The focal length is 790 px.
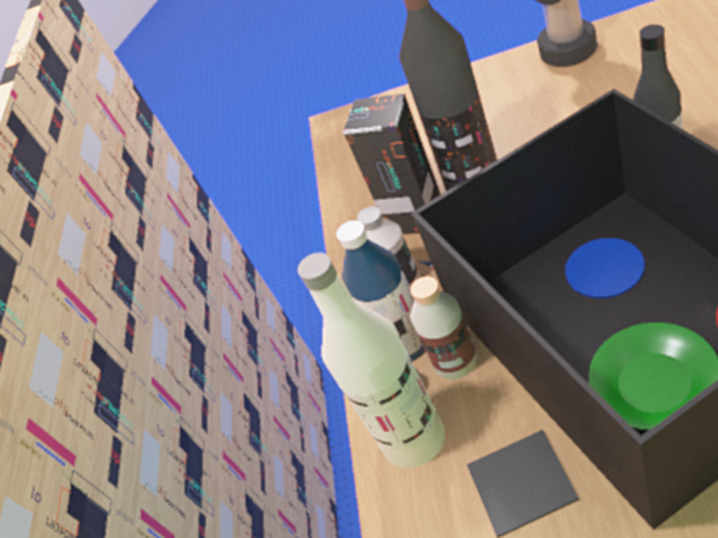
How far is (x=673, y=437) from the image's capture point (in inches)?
25.27

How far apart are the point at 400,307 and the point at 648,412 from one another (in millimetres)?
306

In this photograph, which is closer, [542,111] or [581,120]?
[581,120]

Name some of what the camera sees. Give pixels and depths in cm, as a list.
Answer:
- plate (653, 371): 84.5 cm
- bottle (378, 284): 89.1 cm

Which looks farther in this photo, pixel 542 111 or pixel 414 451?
pixel 542 111

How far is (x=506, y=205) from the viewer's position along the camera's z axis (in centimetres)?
96.7

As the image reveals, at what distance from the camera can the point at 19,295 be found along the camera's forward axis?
86.3 cm

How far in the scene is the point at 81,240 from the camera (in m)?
1.03

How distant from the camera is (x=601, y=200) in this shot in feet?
3.42

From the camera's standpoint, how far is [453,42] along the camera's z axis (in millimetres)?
992

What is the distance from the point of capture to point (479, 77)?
4.469 feet

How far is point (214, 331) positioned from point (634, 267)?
0.71 metres

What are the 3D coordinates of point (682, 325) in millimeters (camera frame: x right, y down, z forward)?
(378, 65, 877)

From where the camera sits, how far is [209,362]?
1.28 m

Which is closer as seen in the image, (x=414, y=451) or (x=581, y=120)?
(x=414, y=451)

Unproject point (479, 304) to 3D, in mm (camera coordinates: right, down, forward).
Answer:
(133, 39, 861)

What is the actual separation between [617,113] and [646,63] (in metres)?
0.07

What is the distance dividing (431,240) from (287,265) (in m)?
1.37
